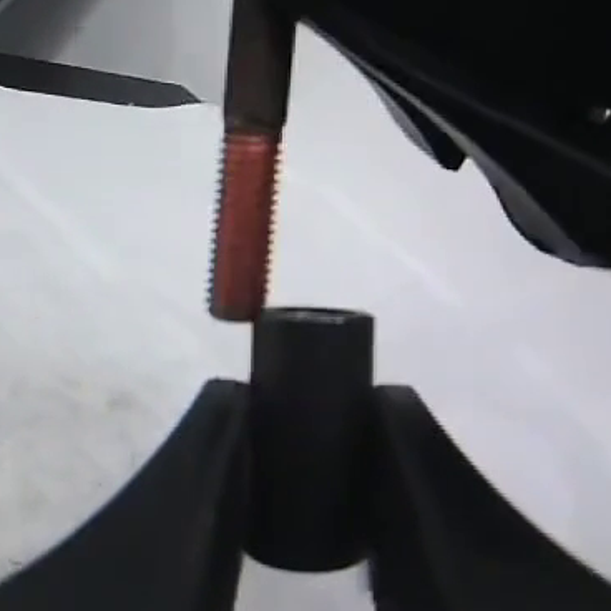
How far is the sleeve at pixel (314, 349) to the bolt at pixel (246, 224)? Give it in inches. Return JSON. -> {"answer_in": 0.7}
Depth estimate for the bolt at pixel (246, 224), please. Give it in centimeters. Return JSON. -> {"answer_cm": 10.8}
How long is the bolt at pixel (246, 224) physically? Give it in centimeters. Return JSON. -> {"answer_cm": 4.2}
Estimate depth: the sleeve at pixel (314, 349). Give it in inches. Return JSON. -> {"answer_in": 4.2}
